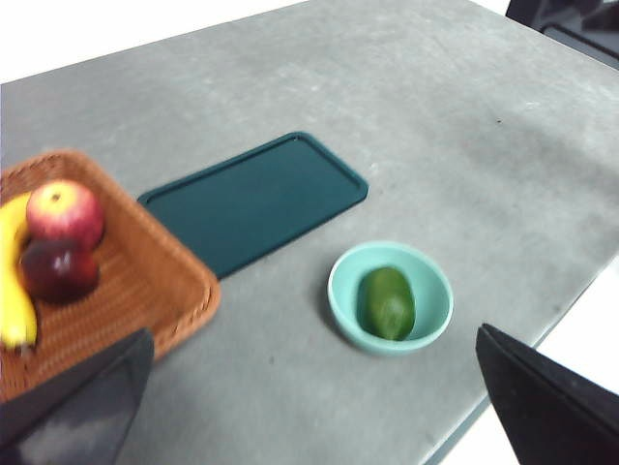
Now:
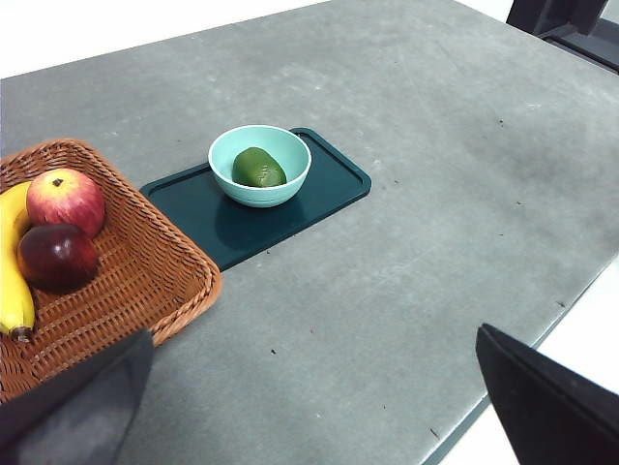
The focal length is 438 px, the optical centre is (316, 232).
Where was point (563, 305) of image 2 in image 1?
[559, 310]
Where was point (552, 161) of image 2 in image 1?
[550, 161]
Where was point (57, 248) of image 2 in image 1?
[57, 263]
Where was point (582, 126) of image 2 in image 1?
[580, 124]
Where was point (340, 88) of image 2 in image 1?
[338, 89]
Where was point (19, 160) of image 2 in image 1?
[18, 173]
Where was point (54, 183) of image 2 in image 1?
[52, 198]
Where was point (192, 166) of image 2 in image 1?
[191, 173]
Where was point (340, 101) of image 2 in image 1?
[338, 102]
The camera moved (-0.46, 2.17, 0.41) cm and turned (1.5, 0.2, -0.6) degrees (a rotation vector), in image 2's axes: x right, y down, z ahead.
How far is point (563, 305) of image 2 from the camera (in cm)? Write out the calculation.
In image 1: (559, 310)
Lens distortion: small
Without the rotation = (559, 310) rotated by (-1.5, -0.2, 0.6) degrees = (557, 324)
Parallax in y = 324 − 305 = 19 px
Pixels from centre = 324 − 232 = 92 px
Depth = (focal length × move down − pixels from centre × move ahead) ÷ parallax = (438 × 2.17 − 92 × 0.41) ÷ 19 = (950.46 − 37.72) ÷ 19 = 912.74 ÷ 19 = 48.0 cm
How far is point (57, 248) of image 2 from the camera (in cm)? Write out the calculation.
In image 1: (57, 263)
Lens distortion: small
Without the rotation = (57, 263) rotated by (-1.5, -0.2, 0.6) degrees = (54, 272)
Parallax in y = 272 − 248 = 24 px
Pixels from centre = 272 − 232 = 40 px
Depth = (focal length × move down − pixels from centre × move ahead) ÷ parallax = (438 × 2.17 − 40 × 0.41) ÷ 24 = (950.46 − 16.4) ÷ 24 = 934.06 ÷ 24 = 38.9 cm
